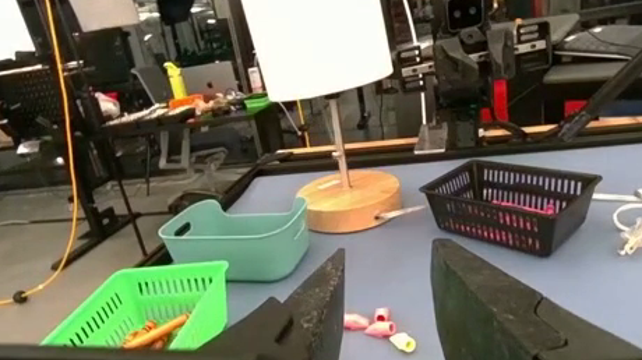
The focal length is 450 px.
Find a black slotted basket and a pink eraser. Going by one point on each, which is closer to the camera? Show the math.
Black slotted basket: pixel (504, 189), depth ≈ 52.8 cm
Pink eraser: pixel (383, 328), depth ≈ 36.0 cm
Comparison: 36.0 < 52.8
Answer: pink eraser
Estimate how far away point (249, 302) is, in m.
0.441
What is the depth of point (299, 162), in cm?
80.8
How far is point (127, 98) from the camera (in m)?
2.745
